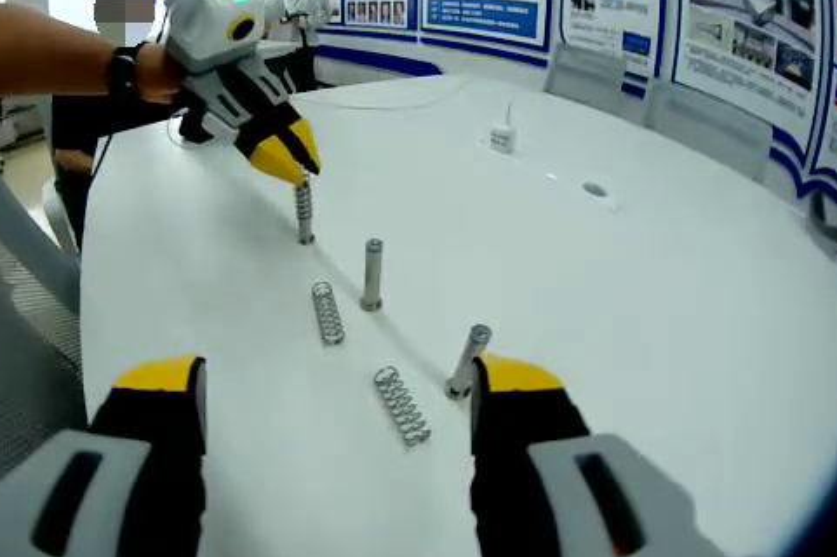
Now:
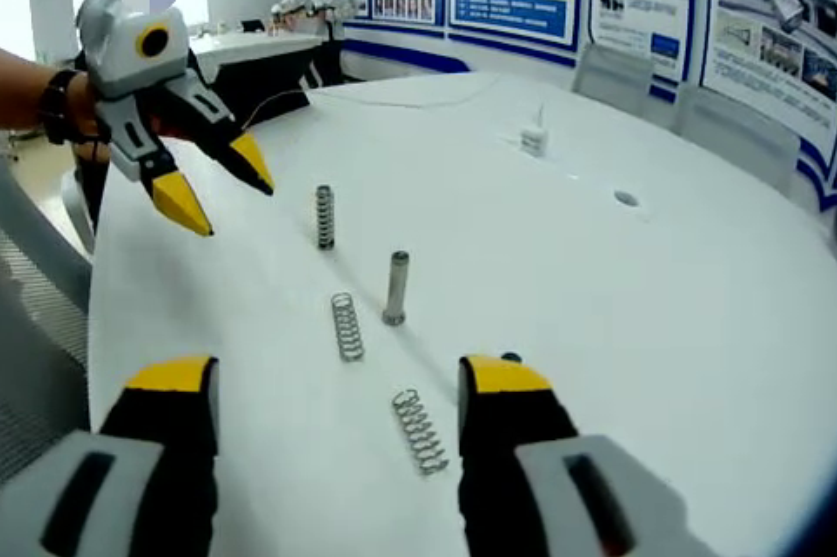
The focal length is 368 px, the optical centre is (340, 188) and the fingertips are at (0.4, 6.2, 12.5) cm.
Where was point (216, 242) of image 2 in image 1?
[200, 240]
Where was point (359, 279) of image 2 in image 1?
[337, 269]
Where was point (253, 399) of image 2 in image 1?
[240, 386]
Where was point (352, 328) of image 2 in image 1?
[332, 314]
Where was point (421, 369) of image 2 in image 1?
[399, 350]
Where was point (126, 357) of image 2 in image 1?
[117, 351]
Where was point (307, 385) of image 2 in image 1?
[291, 370]
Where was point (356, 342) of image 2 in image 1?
[336, 326]
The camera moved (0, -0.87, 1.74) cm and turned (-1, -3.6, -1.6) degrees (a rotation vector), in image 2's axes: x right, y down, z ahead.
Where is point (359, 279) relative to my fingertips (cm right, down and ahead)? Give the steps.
Same point in image 1: (337, 269)
Lens distortion: small
Corrected for the turn = (337, 269) rotated by (1, 3.6, 1.6) degrees = (358, 263)
Parallax in y = 263 - 279 = -16 px
Pixels from centre = 263 - 188 = 75 px
Depth = (focal length × move down - pixels from centre × move ahead) / parallax = (368 × (-0.87) - 75 × 1.74) / (-16) = (-320.16 - 130.5) / (-16) = -450.66 / (-16) = 28.2 cm
Right of the camera ≈ 1.5 cm
Down from the camera ≈ 7.1 cm
From the fingertips = (right, down, depth) - fingertips = (1.5, 7.1, 28.2) - (0.4, 6.2, 12.5) = (1.1, 0.9, 15.7) cm
If I closed now, would that point be between the fingertips? no
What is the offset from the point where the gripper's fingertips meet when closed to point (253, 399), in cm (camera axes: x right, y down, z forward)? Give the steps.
Same point in image 1: (240, 386)
Lens distortion: too large to triangulate
Depth ≈ 18.8 cm
Right of the camera ≈ -5.1 cm
Down from the camera ≈ 12.5 cm
From the fingertips = (right, down, depth) - fingertips = (-5.1, 12.5, 18.8) - (0.4, 6.2, 12.5) = (-5.5, 6.3, 6.3) cm
If I closed now, would that point be between the fingertips? no
